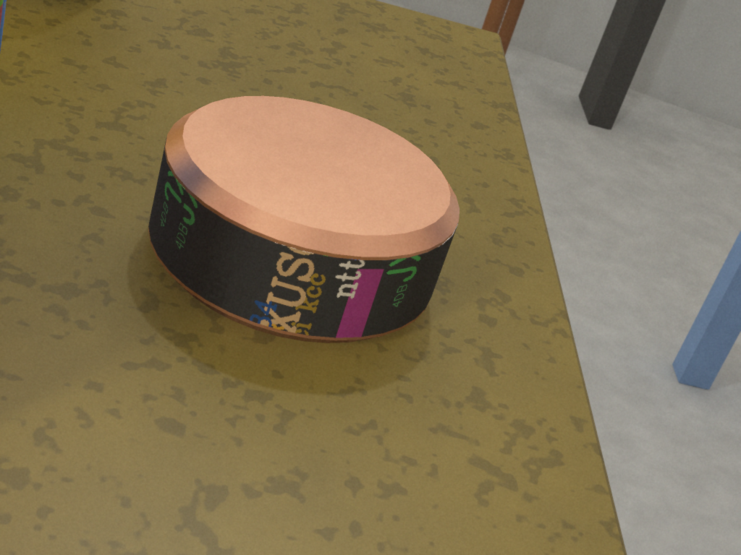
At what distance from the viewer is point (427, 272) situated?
321 millimetres

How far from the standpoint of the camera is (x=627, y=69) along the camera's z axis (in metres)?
2.648

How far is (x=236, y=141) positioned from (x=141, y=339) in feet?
0.209

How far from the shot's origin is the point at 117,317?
30.3 centimetres

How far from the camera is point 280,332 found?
309mm

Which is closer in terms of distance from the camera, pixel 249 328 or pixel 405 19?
pixel 249 328

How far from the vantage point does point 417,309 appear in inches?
12.96

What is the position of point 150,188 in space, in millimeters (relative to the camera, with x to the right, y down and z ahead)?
(-67, -27, 362)

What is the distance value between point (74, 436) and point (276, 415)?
0.164 feet

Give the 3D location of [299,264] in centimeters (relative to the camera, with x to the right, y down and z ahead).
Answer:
(-1.8, -0.3, 29.8)

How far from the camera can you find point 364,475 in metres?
0.277

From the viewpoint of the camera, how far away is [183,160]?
311mm

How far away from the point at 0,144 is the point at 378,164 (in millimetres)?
118

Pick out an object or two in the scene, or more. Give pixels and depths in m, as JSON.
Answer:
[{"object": "can", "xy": [301, 219], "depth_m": 0.299}]

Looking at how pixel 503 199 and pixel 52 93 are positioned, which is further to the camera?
pixel 503 199

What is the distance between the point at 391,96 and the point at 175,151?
175mm

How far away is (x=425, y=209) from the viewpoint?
1.058 feet

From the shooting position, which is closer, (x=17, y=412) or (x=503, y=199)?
(x=17, y=412)
